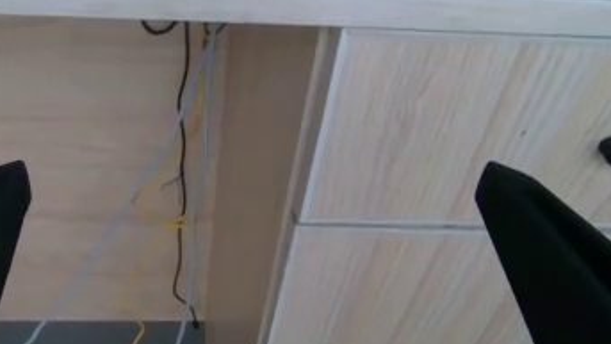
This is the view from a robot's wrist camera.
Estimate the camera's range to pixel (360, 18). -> 0.256 m
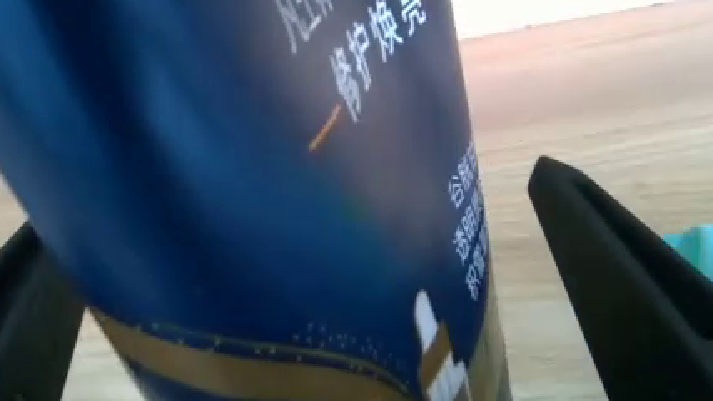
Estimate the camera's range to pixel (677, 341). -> 0.082 m
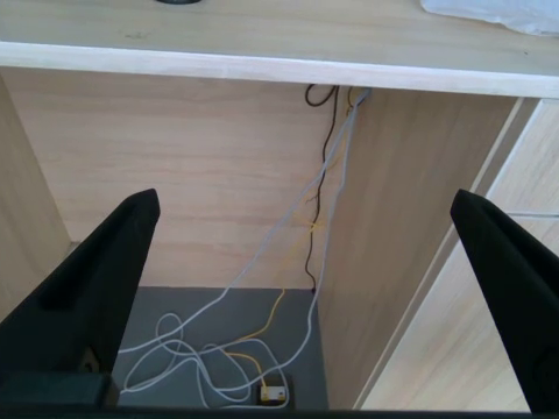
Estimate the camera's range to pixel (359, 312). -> 0.805 m
